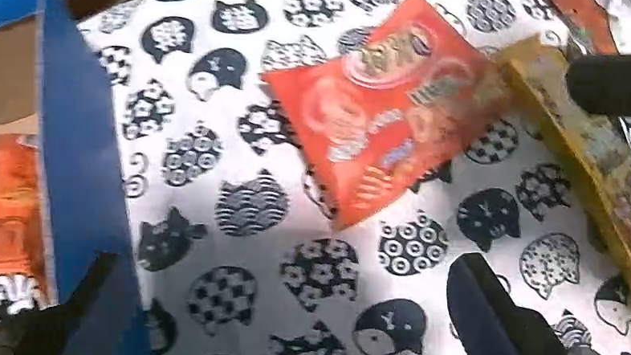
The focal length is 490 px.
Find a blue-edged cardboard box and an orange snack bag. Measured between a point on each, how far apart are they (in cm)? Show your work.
Blue-edged cardboard box: at (8, 58), depth: about 26.3 cm
Orange snack bag: at (378, 116), depth: about 25.2 cm
Difference in the image plane: about 22.0 cm
Depth difference = 26.3 - 25.2 = 1.1 cm
Straight-line distance = sqrt(difference in the image plane^2 + depth difference^2) = sqrt(22.0^2 + 1.1^2) = 22.0 cm
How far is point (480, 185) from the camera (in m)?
0.279
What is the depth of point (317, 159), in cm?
24.2
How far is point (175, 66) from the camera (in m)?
0.316
